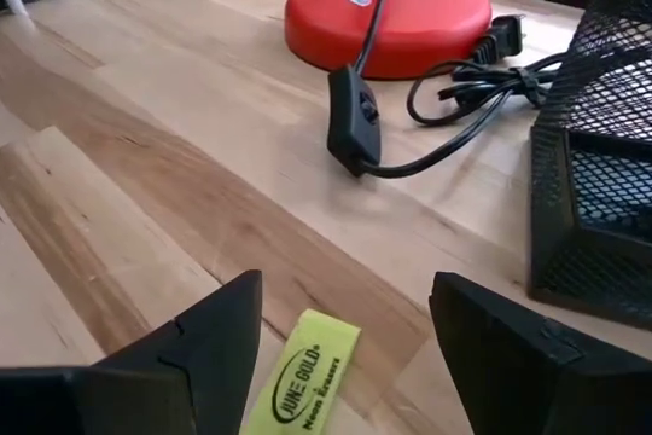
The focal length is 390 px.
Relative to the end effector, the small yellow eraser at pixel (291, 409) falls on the left.
